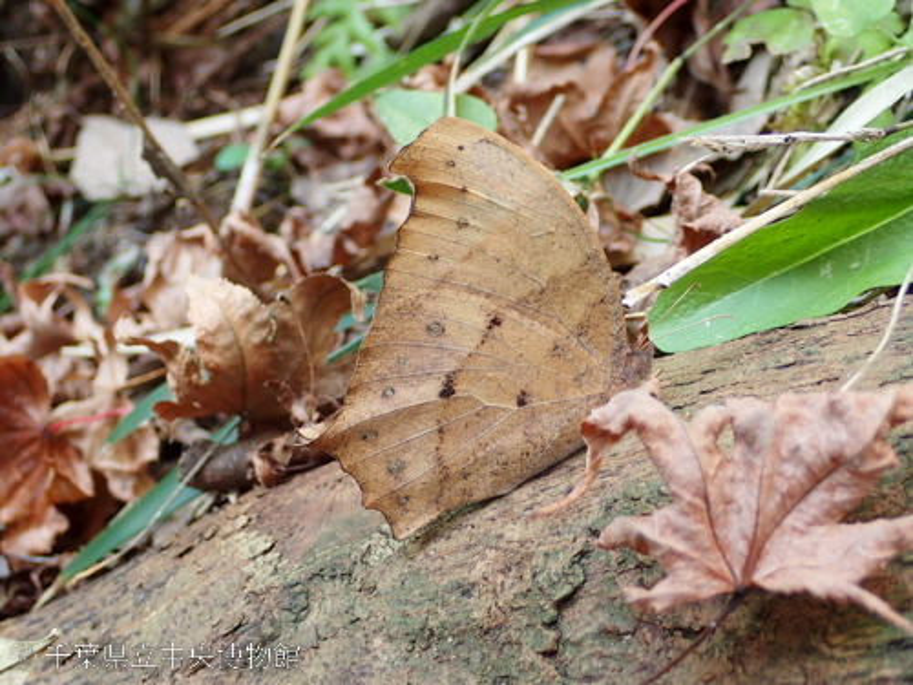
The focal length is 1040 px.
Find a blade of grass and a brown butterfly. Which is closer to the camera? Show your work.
Blade of grass: pixel (143, 514), depth ≈ 18.0 cm
Brown butterfly: pixel (479, 331), depth ≈ 14.2 cm
Compare the depths: 14.2 < 18.0
Closer to the camera: brown butterfly
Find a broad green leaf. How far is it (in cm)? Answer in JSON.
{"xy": [426, 112], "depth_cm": 19.4}
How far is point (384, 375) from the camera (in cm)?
14.1
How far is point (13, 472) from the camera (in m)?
0.19
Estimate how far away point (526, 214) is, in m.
0.14
